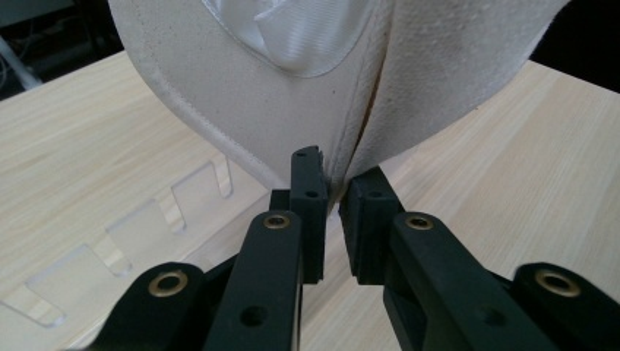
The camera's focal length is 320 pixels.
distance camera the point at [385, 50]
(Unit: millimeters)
71 mm from the camera.

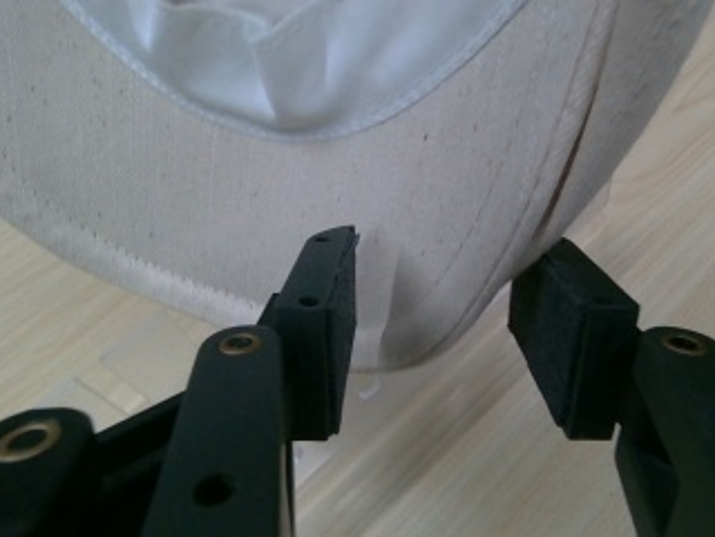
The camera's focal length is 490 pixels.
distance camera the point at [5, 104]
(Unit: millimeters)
160 mm from the camera.

